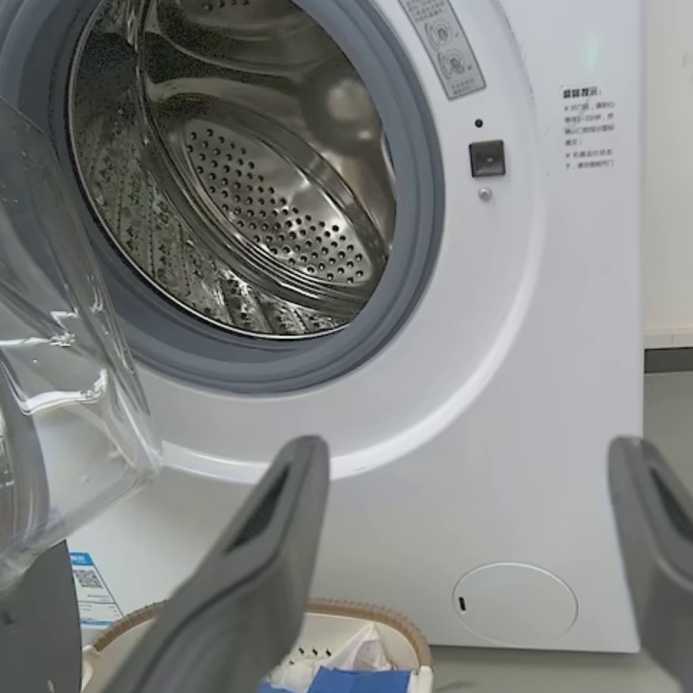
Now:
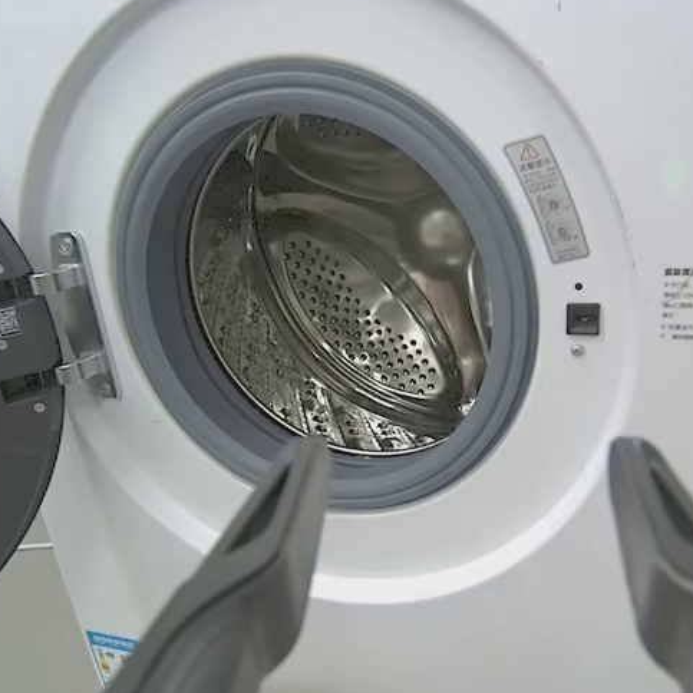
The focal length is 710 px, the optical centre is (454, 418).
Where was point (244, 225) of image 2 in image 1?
[138, 118]
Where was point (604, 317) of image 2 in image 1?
[509, 155]
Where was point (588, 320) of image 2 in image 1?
[493, 160]
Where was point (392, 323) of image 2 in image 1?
[311, 211]
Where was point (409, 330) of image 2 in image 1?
[330, 217]
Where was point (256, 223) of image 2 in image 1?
[150, 113]
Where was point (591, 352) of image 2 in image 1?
[499, 194]
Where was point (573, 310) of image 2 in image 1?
[476, 150]
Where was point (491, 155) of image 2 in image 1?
out of view
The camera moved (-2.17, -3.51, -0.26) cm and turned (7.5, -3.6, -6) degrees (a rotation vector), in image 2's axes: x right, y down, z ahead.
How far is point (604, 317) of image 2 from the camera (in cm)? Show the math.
Match in image 1: (509, 155)
Lens distortion: small
Without the rotation = (509, 155) rotated by (-7.5, 3.6, 6) degrees = (573, 264)
Disparity in y = 264 - 317 = -53 px
Pixels from centre = 264 - 418 = -154 px
Depth = (focal length * move down - pixels from centre * move ahead) / disparity = (710 * (-3.51) - (-154) * (-0.26)) / (-53) = (-2492.1 - 40.04) / (-53) = -2532.14 / (-53) = 47.8 cm
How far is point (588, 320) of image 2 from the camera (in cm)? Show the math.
Match in image 1: (493, 160)
Lens distortion: small
Without the rotation = (493, 160) rotated by (-7.5, 3.6, 6) degrees = (557, 267)
Disparity in y = 267 - 320 = -53 px
Pixels from centre = 267 - 418 = -151 px
Depth = (focal length * move down - pixels from centre * move ahead) / disparity = (710 * (-3.51) - (-151) * (-0.26)) / (-53) = (-2492.1 - 39.26) / (-53) = -2531.36 / (-53) = 47.8 cm
